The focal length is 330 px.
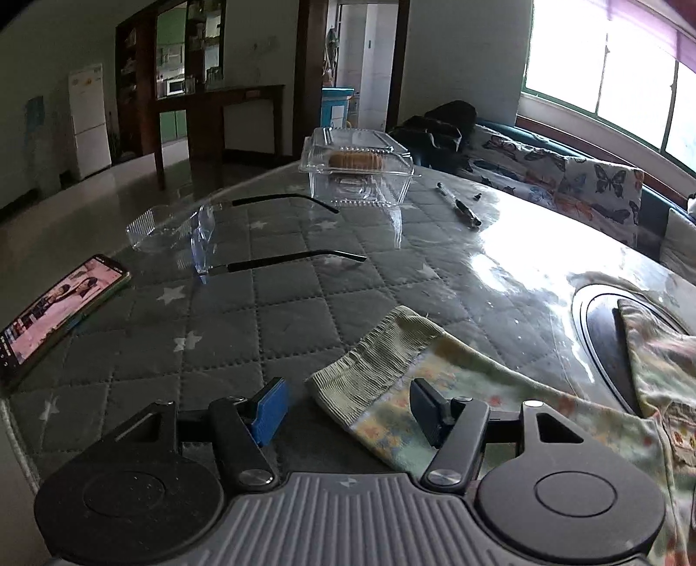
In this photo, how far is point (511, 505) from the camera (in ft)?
0.155

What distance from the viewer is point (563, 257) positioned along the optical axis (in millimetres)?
354

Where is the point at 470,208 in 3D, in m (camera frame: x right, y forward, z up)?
(0.175, 0.432, 0.138)

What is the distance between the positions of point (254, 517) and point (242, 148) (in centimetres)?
327.9

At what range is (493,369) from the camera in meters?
0.191

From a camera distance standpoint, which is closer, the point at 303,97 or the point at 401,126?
the point at 401,126

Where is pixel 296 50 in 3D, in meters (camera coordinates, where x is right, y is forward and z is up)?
(-0.451, 2.011, 2.079)

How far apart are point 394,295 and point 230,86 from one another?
3177 millimetres

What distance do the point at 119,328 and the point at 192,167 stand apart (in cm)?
324.4

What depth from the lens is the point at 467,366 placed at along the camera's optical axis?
195mm

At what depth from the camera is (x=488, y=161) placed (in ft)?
5.325

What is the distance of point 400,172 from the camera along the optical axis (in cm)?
36.3

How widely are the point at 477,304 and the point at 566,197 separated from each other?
1.775 metres

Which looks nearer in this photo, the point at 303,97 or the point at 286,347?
the point at 286,347

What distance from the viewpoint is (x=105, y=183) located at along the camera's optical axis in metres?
2.582

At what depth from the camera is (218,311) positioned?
22.7 cm

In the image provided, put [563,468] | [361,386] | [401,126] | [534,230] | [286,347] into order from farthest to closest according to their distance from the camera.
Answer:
[401,126]
[534,230]
[286,347]
[361,386]
[563,468]
